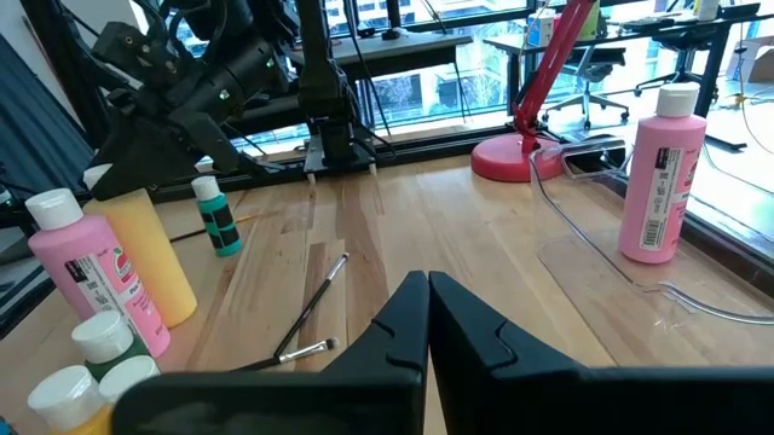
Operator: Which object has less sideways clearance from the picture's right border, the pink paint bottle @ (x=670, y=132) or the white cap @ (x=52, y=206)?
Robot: the pink paint bottle
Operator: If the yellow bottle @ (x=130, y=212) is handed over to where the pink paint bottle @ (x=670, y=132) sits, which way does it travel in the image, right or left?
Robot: right
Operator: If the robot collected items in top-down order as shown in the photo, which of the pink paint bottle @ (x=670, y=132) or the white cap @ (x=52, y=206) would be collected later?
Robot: the white cap
